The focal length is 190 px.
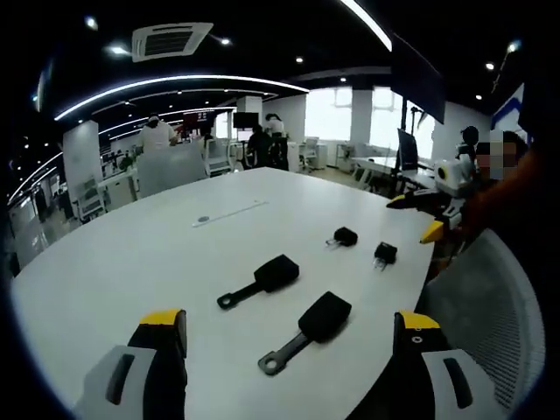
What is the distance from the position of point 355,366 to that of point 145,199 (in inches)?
43.37

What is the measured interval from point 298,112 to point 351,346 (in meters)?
6.30

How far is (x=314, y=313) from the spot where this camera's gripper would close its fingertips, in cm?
14.9

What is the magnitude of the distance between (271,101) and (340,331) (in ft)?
24.55

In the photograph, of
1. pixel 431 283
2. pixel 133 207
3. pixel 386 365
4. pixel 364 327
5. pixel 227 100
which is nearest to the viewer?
pixel 386 365

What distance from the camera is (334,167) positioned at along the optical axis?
4.89m

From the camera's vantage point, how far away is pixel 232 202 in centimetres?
69.4

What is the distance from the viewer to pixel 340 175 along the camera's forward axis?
14.201ft

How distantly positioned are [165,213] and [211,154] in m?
2.34

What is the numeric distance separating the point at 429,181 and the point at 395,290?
765mm

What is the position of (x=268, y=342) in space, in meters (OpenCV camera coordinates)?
(-0.030, 0.168, 0.224)

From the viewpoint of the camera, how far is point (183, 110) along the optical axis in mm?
5049

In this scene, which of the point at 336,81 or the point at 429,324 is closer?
the point at 429,324

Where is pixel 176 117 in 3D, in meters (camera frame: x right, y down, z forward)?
(-4.182, -3.932, 5.061)

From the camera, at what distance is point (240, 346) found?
0.21 meters

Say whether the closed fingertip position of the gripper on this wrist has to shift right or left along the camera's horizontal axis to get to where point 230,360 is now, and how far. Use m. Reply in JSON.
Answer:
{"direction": "left", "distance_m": 0.084}

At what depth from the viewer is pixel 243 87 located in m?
4.55

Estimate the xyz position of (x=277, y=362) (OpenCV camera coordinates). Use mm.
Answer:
(-15, 180, 192)

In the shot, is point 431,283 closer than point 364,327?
No

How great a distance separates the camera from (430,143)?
112.60 inches

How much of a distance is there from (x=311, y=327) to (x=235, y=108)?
23.810ft

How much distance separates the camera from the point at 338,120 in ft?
14.50

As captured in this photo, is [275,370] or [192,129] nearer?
[275,370]

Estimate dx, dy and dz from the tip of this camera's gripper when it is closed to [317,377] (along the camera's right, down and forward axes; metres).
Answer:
(0.031, 0.136, 0.059)

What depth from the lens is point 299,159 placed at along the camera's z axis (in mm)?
4580

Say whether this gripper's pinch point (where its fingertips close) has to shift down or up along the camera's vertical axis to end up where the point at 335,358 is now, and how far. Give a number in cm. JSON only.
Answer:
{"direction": "down", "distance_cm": 12.4}

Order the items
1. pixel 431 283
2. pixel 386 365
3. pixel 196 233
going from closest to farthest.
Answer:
1. pixel 386 365
2. pixel 431 283
3. pixel 196 233
